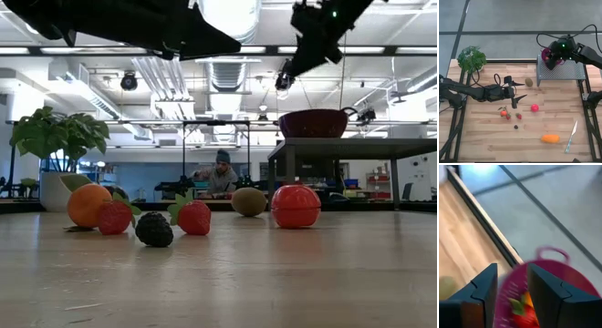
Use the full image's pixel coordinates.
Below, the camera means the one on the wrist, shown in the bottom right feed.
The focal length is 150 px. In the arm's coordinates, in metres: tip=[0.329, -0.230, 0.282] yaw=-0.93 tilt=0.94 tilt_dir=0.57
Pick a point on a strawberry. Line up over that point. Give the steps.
Strawberry: at (518, 306)
Going straight down, the gripper lands at: (500, 301)
Offset right in the picture ~ 0.027 m
Offset up in the picture ~ -0.003 m
Picture right, in the arm's axes = (cos(yaw), sin(yaw)) = (cos(-0.93), sin(-0.93)) = (0.598, -0.802)
Picture up, in the arm's axes = (-sin(yaw), cos(yaw)) = (0.802, 0.598)
Move = offset right * picture right + offset up * picture up = 0.027 * (0.598, -0.802) + (-0.003) * (0.802, 0.598) = (0.014, -0.023) m
Target = tip + move = (0.329, -0.230) + (0.014, -0.023) = (0.343, -0.253) m
Distance to move = sqrt(0.014**2 + (-0.023)**2) = 0.027 m
Lined up already (within 0.02 m)? 0.027 >= 0.02, so no
